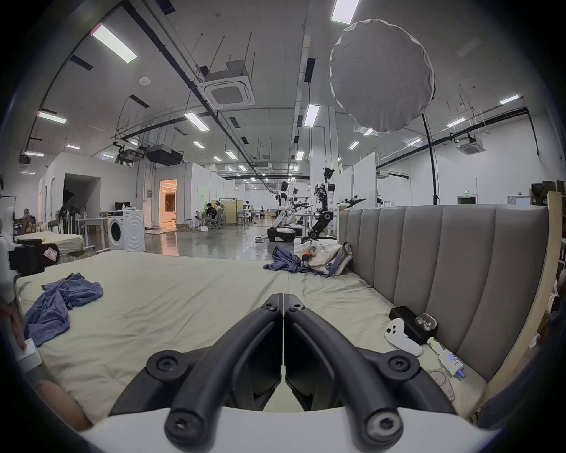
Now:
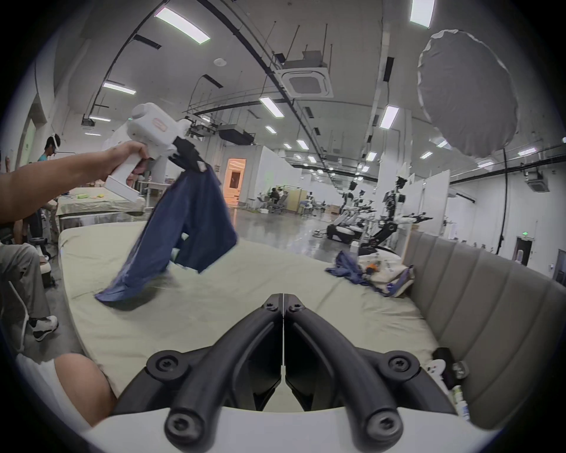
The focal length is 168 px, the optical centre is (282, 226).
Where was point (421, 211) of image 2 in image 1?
[353, 195]
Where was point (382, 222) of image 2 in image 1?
[317, 213]
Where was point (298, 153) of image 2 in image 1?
[229, 164]
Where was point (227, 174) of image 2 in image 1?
[161, 198]
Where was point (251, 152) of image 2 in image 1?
[182, 171]
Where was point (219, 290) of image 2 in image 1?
[159, 306]
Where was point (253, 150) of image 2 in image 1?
[183, 168]
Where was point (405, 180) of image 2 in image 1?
[332, 170]
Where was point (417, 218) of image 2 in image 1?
[350, 202]
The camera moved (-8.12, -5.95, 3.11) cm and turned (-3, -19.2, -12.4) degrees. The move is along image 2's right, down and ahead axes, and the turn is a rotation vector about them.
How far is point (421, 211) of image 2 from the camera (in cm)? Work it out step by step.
In image 1: (353, 195)
Lens distortion: too large to triangulate
Depth by eye ≈ 250.1 cm
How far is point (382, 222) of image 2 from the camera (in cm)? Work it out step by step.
In image 1: (317, 213)
Lens distortion: too large to triangulate
Depth by eye ≈ 237.2 cm
